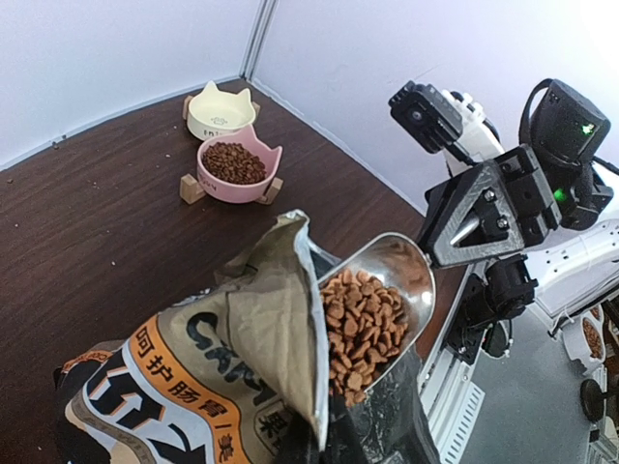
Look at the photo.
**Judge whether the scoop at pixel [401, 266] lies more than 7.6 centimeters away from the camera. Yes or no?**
Yes

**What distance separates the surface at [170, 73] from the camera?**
23.4 inches

